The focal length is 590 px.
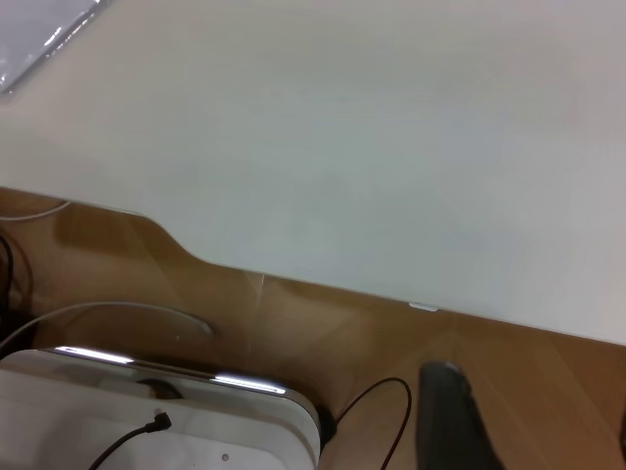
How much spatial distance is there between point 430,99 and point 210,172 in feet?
0.55

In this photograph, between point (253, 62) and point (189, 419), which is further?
point (189, 419)

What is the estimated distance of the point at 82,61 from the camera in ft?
1.46

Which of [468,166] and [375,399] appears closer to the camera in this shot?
[468,166]

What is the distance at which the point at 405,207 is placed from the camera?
42.5 cm

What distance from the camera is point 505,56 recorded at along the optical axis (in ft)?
1.40

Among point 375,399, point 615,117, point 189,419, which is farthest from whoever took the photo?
point 375,399

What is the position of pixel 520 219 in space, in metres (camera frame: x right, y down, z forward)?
(0.150, -0.014, 0.420)

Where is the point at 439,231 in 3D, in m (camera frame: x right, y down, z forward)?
(0.094, -0.006, 0.423)

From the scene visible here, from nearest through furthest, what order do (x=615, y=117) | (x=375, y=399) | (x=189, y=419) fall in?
(x=615, y=117), (x=189, y=419), (x=375, y=399)

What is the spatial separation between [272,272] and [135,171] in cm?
12.5

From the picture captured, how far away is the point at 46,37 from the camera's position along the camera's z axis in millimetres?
445

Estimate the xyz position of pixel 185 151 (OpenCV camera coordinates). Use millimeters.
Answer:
(-89, -65, 436)

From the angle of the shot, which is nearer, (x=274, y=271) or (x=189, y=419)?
(x=274, y=271)

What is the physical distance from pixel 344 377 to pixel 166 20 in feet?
2.22

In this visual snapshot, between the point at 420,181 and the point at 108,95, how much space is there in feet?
0.78

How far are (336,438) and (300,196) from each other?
659 millimetres

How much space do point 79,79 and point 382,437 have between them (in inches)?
29.51

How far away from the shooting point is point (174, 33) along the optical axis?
44.1 cm

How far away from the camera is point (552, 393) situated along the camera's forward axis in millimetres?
930

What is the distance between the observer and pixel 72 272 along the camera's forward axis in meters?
1.00

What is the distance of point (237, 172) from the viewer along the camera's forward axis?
0.43m

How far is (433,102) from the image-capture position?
1.404 ft
